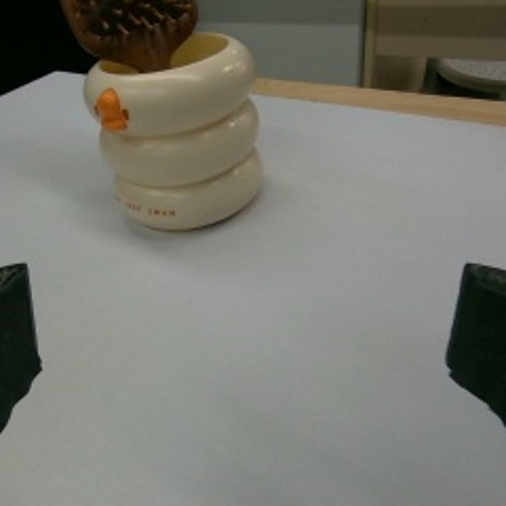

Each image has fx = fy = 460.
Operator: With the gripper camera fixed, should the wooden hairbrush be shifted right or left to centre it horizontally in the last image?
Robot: Right.
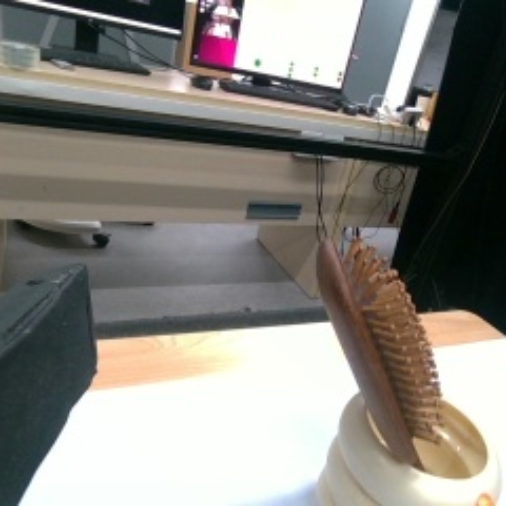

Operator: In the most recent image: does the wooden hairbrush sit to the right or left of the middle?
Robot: Right.
